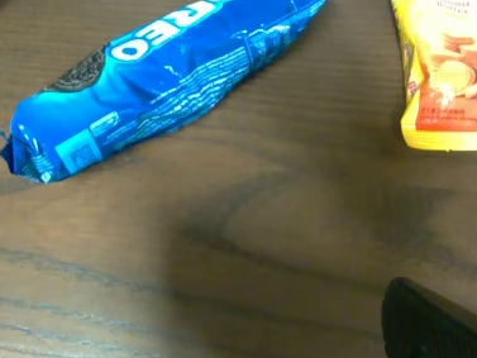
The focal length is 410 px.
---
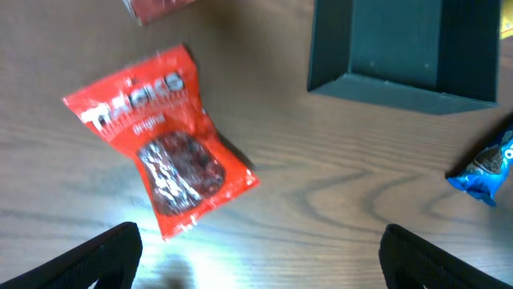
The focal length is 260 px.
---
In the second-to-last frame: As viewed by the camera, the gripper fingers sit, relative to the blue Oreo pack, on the right.
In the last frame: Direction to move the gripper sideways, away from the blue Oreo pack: left.
